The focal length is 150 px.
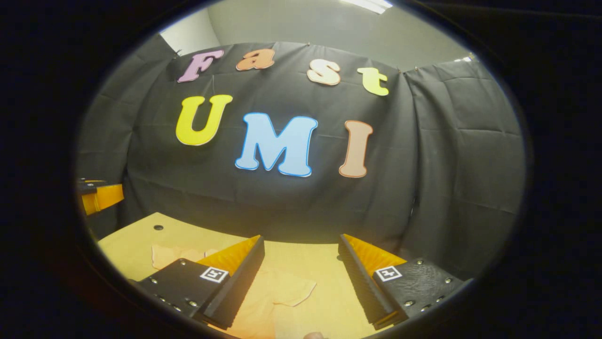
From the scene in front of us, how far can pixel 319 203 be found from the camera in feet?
2.205

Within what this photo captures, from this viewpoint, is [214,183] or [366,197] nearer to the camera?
[214,183]

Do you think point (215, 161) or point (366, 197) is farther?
point (366, 197)

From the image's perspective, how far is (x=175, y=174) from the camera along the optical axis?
589 millimetres

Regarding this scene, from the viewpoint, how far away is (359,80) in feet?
2.158

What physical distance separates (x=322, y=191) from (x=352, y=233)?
0.304 meters

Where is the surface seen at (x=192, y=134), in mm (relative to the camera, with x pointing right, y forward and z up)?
(-555, 589, 225)

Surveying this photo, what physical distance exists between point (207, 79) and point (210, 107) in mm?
263

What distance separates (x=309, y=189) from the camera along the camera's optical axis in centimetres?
66.9

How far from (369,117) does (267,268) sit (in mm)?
887

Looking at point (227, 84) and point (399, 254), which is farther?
point (227, 84)

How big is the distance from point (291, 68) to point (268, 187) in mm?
738

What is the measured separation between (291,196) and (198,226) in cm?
53.9

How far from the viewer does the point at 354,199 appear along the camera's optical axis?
68.3 centimetres

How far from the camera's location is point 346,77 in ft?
2.158

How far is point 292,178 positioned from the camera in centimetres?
66.4

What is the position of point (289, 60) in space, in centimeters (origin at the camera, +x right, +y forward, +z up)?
(-7.6, 64.1, 76.1)

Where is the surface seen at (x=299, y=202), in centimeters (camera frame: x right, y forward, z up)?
(-1.1, 66.4, -14.9)

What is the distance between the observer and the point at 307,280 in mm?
379

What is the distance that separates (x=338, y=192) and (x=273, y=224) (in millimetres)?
342

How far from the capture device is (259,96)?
0.640 metres
